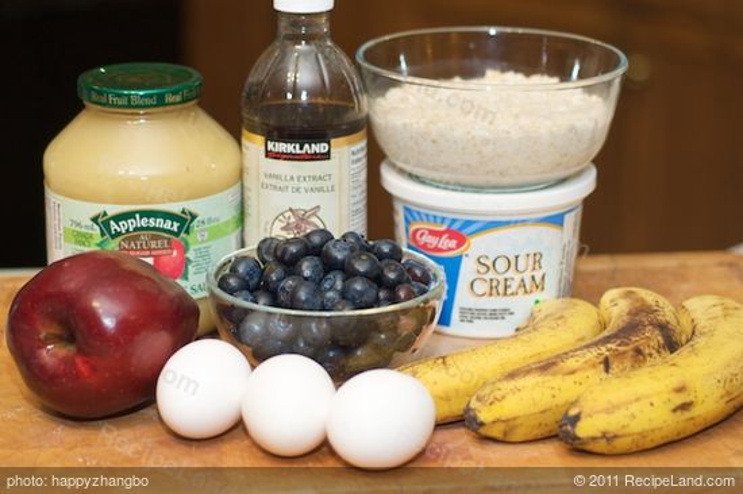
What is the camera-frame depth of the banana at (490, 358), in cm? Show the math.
Edges: (430, 394), (599, 316)
Physical span across the view ≈ 9.3 cm
Apparent span = √((599 - 430)² + (394 - 316)²) = 186 px
Focal length ≈ 1620 px
Distance = focal length × physical span / apparent span = 1620 × 9.3 / 186 = 81.0 cm
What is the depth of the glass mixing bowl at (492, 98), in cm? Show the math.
Edges: (356, 59), (628, 61)
Physical span across the view ≈ 14.6 cm
Apparent span = √((628 - 356)² + (61 - 59)²) = 272 px
Distance = focal length × physical span / apparent span = 1620 × 14.6 / 272 = 87.0 cm
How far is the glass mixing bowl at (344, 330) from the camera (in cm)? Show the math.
Edges: (210, 305), (441, 310)
Physical span across the view ≈ 11.2 cm
Apparent span = √((441 - 210)² + (310 - 305)²) = 231 px
Distance = focal length × physical span / apparent span = 1620 × 11.2 / 231 = 78.5 cm
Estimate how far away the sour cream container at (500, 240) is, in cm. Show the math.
Edges: (380, 182), (596, 182)
Physical span across the view ≈ 11.8 cm
Apparent span = 596 - 380 = 216 px
Distance = focal length × physical span / apparent span = 1620 × 11.8 / 216 = 88.5 cm
